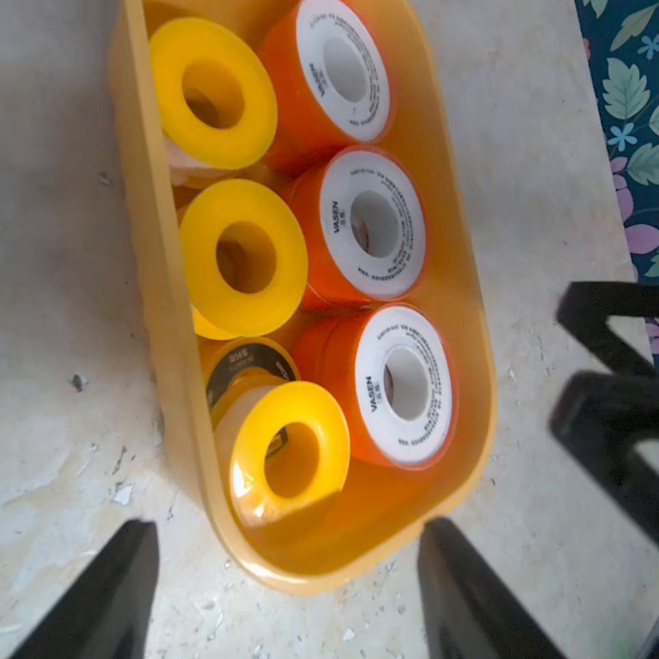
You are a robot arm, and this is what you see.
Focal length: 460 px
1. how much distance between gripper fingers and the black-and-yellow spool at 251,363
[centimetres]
9.8 cm
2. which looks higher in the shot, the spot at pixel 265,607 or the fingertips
the fingertips
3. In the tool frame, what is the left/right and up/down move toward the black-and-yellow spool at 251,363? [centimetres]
1.9 cm left, then 2.6 cm down
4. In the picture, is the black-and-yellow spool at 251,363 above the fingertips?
yes
